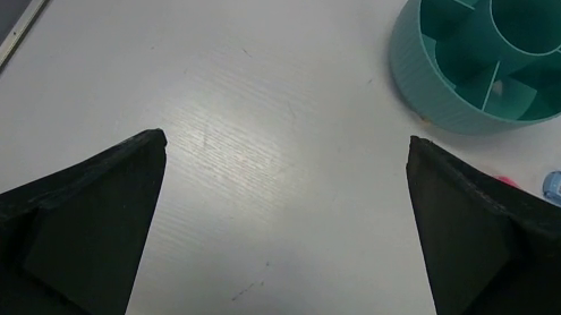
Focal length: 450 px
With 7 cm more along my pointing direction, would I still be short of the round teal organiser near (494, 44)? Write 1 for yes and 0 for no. 1
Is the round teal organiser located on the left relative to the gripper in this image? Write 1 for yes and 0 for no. 0
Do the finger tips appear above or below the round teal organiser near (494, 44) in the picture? below
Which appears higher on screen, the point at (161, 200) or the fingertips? the fingertips
